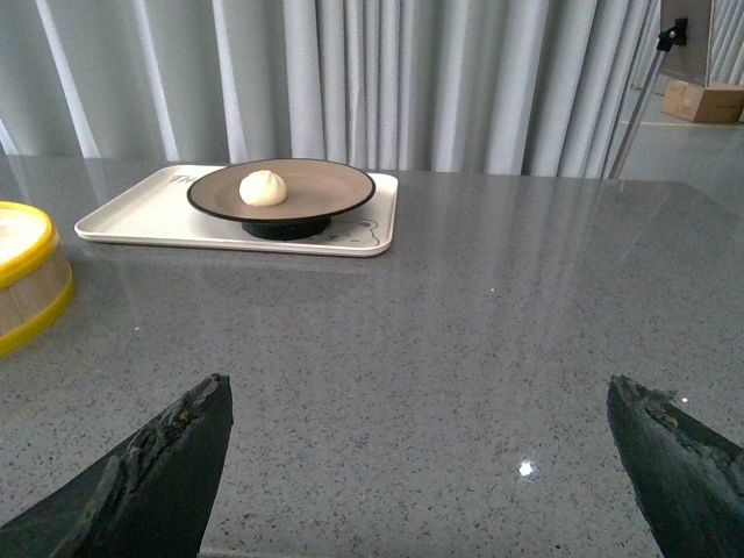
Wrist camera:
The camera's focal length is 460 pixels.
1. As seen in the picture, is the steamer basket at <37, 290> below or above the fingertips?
above
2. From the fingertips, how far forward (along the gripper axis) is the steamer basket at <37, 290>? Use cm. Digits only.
24.9
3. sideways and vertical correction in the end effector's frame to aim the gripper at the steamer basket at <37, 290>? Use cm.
28.5 left; 12.4 down
